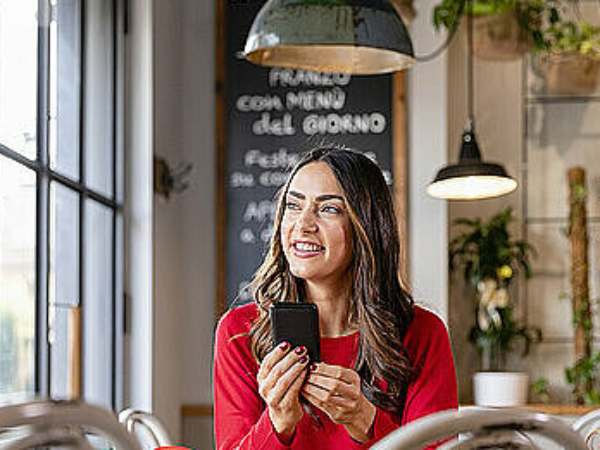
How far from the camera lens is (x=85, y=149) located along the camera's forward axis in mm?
4676

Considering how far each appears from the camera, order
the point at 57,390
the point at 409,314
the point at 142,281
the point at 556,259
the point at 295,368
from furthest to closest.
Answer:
the point at 556,259 > the point at 142,281 > the point at 57,390 > the point at 409,314 > the point at 295,368

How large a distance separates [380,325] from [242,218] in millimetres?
3112

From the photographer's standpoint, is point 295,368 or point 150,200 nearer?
point 295,368

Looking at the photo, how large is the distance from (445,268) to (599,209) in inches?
38.5

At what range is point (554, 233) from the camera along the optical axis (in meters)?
6.15

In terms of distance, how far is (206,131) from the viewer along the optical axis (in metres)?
5.69

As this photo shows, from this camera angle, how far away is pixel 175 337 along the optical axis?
5.52m

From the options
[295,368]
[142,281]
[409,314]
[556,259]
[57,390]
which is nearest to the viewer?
[295,368]

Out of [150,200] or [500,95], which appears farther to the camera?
[500,95]

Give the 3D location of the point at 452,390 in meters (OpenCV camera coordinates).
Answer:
(0.27, 0.29, 2.56)

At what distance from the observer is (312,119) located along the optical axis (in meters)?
5.65

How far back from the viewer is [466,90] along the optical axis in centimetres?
623

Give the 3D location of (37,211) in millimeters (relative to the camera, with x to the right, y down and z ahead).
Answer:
(-729, -38, 4025)

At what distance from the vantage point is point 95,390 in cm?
484

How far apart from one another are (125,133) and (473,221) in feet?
5.46

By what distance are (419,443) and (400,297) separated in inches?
56.6

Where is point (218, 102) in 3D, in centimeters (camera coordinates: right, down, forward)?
(-32, -48, 567)

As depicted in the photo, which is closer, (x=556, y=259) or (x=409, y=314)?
(x=409, y=314)

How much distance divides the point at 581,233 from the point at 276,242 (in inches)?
139

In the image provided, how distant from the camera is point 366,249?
8.45ft

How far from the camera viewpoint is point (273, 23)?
2878 millimetres

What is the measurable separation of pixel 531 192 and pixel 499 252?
42 centimetres
